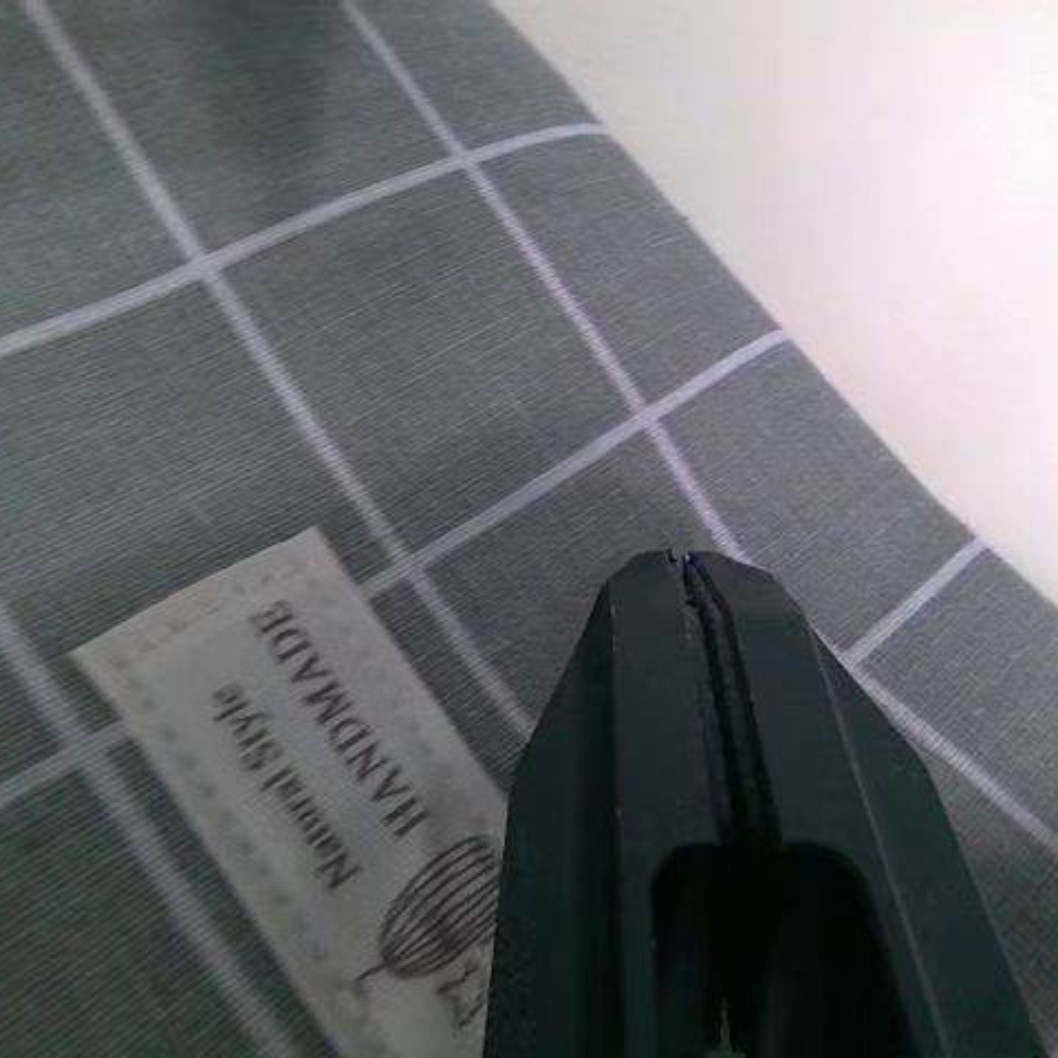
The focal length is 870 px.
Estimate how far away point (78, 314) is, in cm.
9.9
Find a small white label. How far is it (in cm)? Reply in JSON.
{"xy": [287, 772], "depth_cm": 8.7}
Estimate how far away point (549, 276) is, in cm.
11.6
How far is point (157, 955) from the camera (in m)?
0.08
